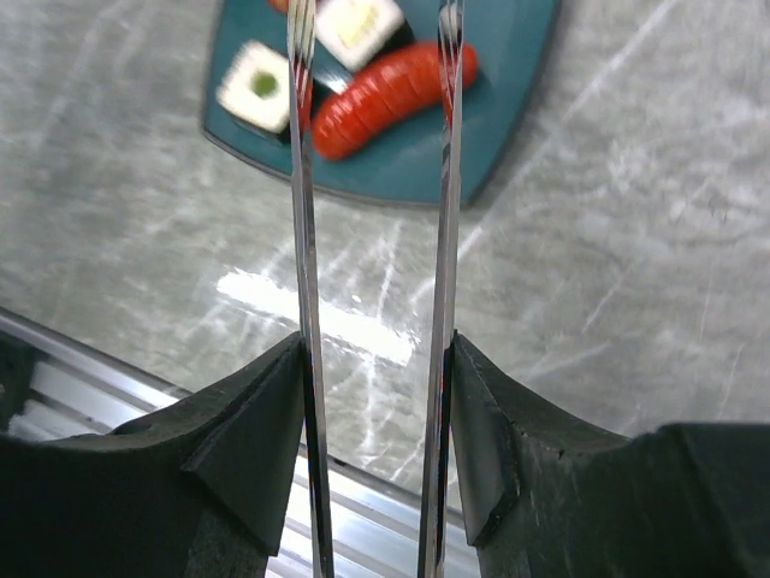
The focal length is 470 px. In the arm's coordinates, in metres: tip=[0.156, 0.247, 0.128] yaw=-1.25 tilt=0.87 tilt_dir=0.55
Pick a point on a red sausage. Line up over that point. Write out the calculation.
Red sausage: at (400, 84)
Going straight down, the gripper lands at: (444, 312)
Error right in the image ≈ -0.016 m
Error up in the image ≈ 0.116 m
Image right, in the arm's axes = (cos(yaw), sin(yaw)) = (cos(-1.25), sin(-1.25)) = (0.315, -0.949)
Image up, in the arm's axes = (-sin(yaw), cos(yaw)) = (0.949, 0.315)
Move = error right × image right + error up × image up = -0.016 × (0.315, -0.949) + 0.116 × (0.949, 0.315) = (0.105, 0.052) m
Goal = tip + move = (0.156, 0.247) + (0.105, 0.052) = (0.261, 0.299) m
Distance to move = √(0.105² + 0.052²) = 0.117 m
Lined up to begin with (within 0.02 m)? 0.117 ≥ 0.02, so no
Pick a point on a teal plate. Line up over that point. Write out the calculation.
Teal plate: at (397, 169)
Going straight down, the gripper lands at: (444, 312)
Error right in the image ≈ -0.023 m
Error up in the image ≈ 0.078 m
Image right, in the arm's axes = (cos(yaw), sin(yaw)) = (cos(-1.25), sin(-1.25)) = (0.315, -0.949)
Image up, in the arm's axes = (-sin(yaw), cos(yaw)) = (0.949, 0.315)
Move = error right × image right + error up × image up = -0.023 × (0.315, -0.949) + 0.078 × (0.949, 0.315) = (0.067, 0.046) m
Goal = tip + move = (0.156, 0.247) + (0.067, 0.046) = (0.223, 0.293) m
Distance to move = √(0.067² + 0.046²) = 0.081 m
Lined up to begin with (within 0.02 m)? 0.081 ≥ 0.02, so no
